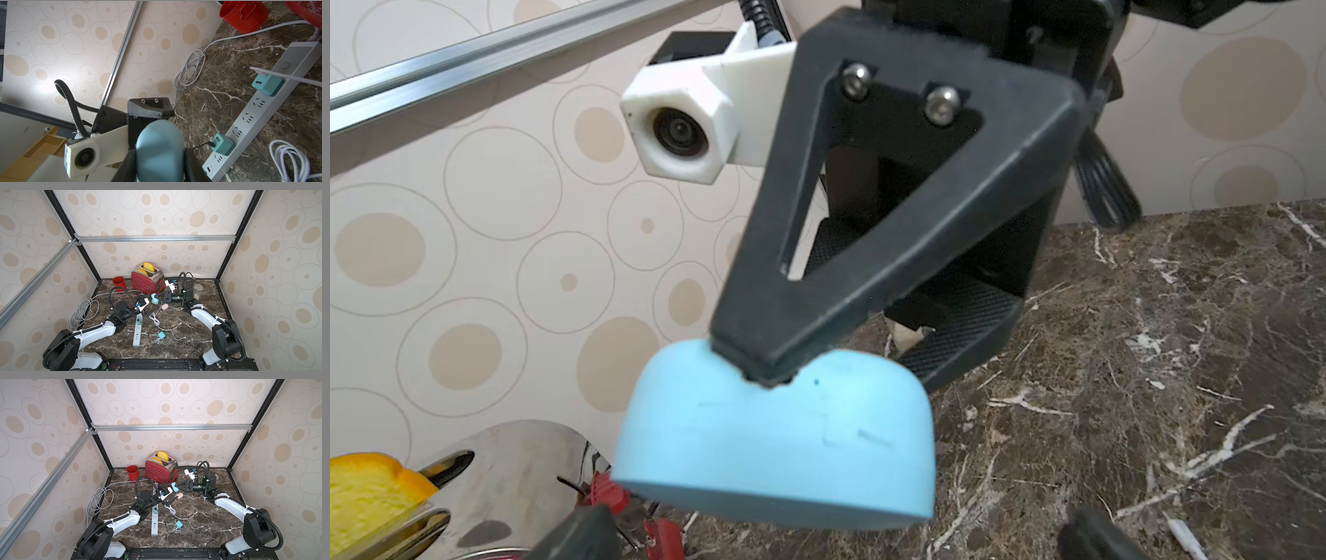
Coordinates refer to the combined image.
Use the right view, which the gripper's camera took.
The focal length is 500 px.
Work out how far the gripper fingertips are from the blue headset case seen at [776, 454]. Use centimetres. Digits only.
2.7

